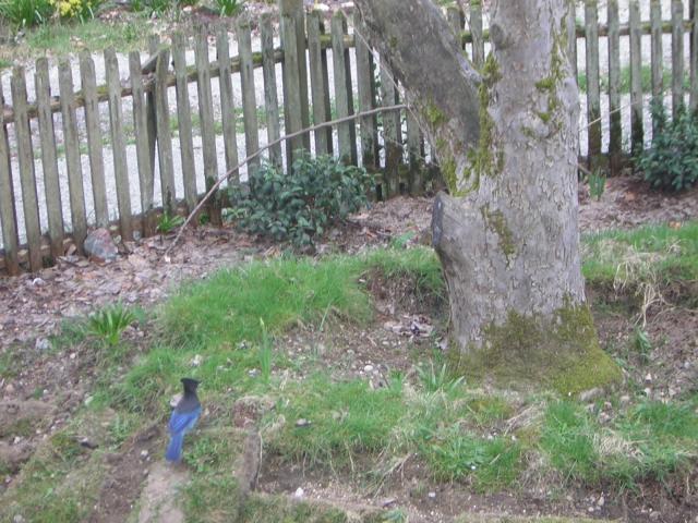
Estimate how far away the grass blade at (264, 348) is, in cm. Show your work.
Edge pixels: (263, 318), (266, 380)
Actual size ≈ 21.3 cm
Apparent size = sqrt((266 - 263)^2 + (380 - 318)^2) = 62 px
Focal length ≈ 2180 px
Depth = focal length * actual size / apparent size = 2180 * 21.3 / 62 = 748.9 cm
